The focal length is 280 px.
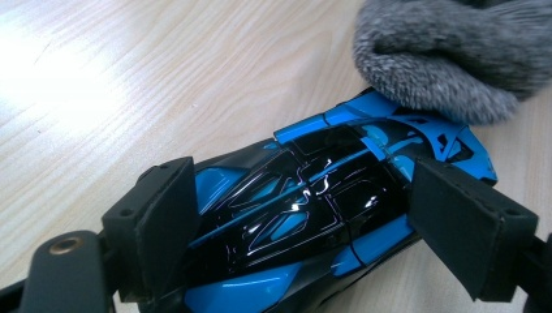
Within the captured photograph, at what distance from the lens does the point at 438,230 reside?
76 mm

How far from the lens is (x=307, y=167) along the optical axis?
10.2cm

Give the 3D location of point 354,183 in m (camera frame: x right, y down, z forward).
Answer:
(0.027, 0.009, 0.099)

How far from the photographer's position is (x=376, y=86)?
12.7cm

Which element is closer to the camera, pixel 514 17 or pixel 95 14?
pixel 514 17

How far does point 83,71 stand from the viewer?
0.186 meters

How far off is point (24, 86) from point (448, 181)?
0.235m

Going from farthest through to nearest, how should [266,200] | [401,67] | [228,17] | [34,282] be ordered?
[228,17], [401,67], [266,200], [34,282]

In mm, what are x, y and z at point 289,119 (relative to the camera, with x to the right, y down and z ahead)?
(8, -21, 160)

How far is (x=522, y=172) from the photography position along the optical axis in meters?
0.139

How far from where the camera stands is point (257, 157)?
0.110 m

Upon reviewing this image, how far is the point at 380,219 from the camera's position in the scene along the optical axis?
0.099 meters

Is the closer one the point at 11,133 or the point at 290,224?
the point at 290,224

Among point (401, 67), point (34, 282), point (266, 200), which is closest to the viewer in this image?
point (34, 282)

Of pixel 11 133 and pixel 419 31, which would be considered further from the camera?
pixel 11 133

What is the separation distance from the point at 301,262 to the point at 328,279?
0.40 inches

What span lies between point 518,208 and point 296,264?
2.35 inches

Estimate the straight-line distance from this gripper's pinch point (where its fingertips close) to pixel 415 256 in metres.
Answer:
0.059

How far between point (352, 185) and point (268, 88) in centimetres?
9.8

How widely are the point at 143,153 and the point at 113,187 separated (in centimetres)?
2.2

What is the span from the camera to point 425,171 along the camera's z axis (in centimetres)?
8.0

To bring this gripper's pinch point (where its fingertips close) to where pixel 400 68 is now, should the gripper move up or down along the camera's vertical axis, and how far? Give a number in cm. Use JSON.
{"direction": "up", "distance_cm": 4.5}

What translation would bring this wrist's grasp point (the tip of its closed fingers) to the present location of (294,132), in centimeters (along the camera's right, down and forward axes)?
(-0.2, -1.8, 0.6)

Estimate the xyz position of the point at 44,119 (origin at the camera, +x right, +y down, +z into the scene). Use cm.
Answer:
(-13.4, -2.2, 16.2)

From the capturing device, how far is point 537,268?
0.056 m

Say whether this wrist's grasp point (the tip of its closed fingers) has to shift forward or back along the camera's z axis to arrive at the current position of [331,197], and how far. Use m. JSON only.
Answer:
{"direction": "back", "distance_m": 0.017}

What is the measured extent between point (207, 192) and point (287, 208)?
0.029 m
